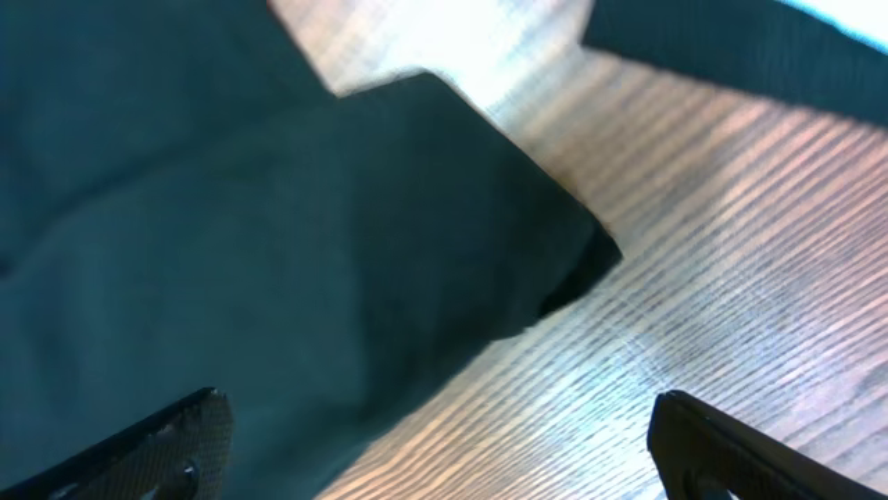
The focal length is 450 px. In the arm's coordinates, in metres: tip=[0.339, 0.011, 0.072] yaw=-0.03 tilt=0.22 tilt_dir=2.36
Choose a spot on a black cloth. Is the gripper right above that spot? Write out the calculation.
Black cloth: pixel (751, 46)
Spot straight below the gripper: (475, 283)
Gap right in the image ≈ 0.080 m
Gap up in the image ≈ 0.080 m
Image right, in the arm's axes = (cos(yaw), sin(yaw)) = (cos(-0.03), sin(-0.03)) = (1.000, -0.030)
Image up, in the arm's axes = (-sin(yaw), cos(yaw)) = (0.030, 1.000)
Move = gap right × image right + gap up × image up = 0.080 × (1.000, -0.030) + 0.080 × (0.030, 1.000) = (0.082, 0.078) m
New position = tip + move = (0.339, 0.011) + (0.082, 0.078) = (0.421, 0.089) m
Length of the move = √(0.082² + 0.078²) = 0.113 m
Lined up (within 0.02 m)? 0.113 ≥ 0.02, so no
